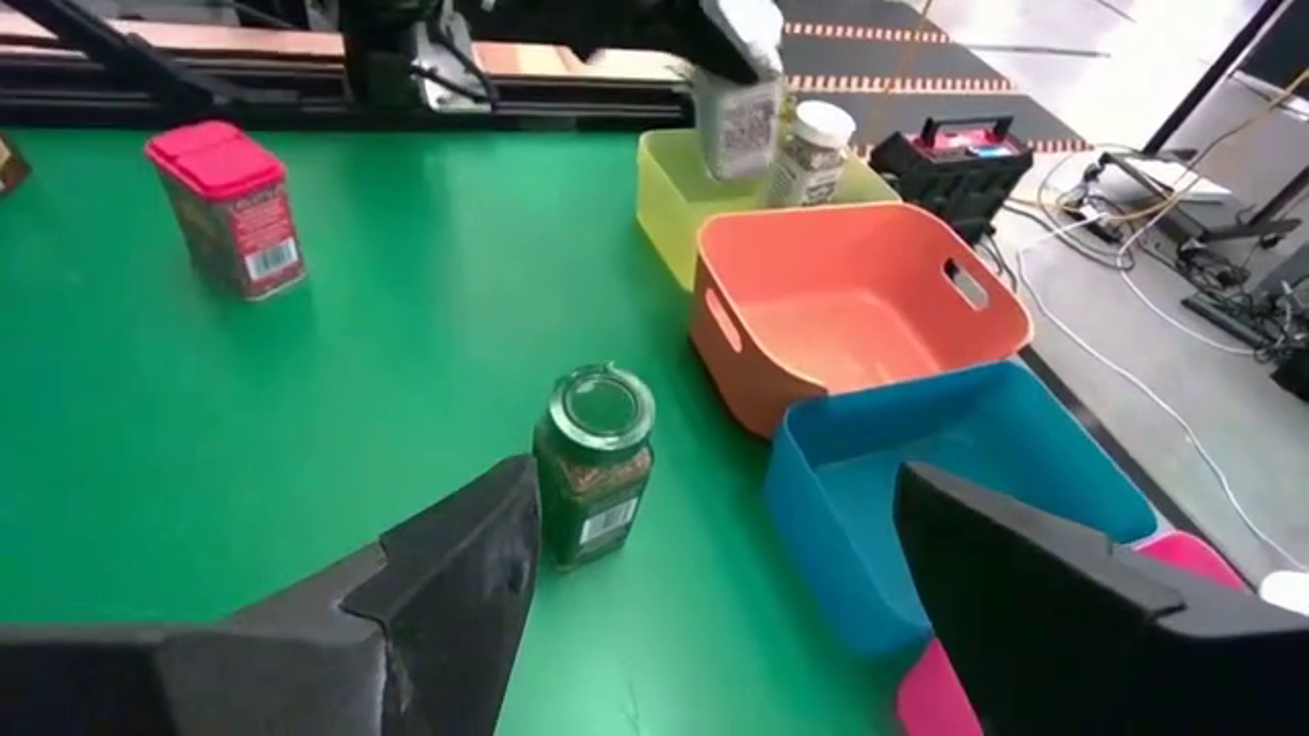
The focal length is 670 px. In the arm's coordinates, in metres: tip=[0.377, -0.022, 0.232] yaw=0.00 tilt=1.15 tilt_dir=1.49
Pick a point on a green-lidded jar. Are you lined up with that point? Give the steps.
Green-lidded jar: at (594, 452)
Spot straight below the gripper: below the picture
Error right in the picture: about -0.017 m
Error up in the picture: about 0.100 m
Picture right, in the arm's axes = (cos(yaw), sin(yaw)) = (cos(0.00), sin(0.00)) = (1.000, 0.000)
Picture up, in the arm's axes = (-sin(yaw), cos(yaw)) = (0.000, 1.000)
Move = error right * picture right + error up * picture up = -0.017 * (1.000, 0.000) + 0.100 * (0.000, 1.000) = (-0.017, 0.100) m
New position = tip + move = (0.377, -0.022) + (-0.017, 0.100) = (0.360, 0.078) m
Distance to move = sqrt((-0.017)^2 + 0.100^2) = 0.101 m
Lined up (within 0.02 m)? 0.101 >= 0.02, so no
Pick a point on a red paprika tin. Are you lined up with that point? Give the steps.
Red paprika tin: at (219, 172)
Spot straight below the gripper: below the picture
Error right in the picture: about -0.236 m
Error up in the picture: about 0.267 m
Picture right, in the arm's axes = (cos(yaw), sin(yaw)) = (cos(0.00), sin(0.00)) = (1.000, 0.000)
Picture up, in the arm's axes = (-sin(yaw), cos(yaw)) = (0.000, 1.000)
Move = error right * picture right + error up * picture up = -0.236 * (1.000, 0.000) + 0.267 * (0.000, 1.000) = (-0.236, 0.267) m
New position = tip + move = (0.377, -0.022) + (-0.236, 0.267) = (0.141, 0.245) m
Distance to move = sqrt((-0.236)^2 + 0.267^2) = 0.356 m
Lined up (within 0.02 m)? 0.356 >= 0.02, so no
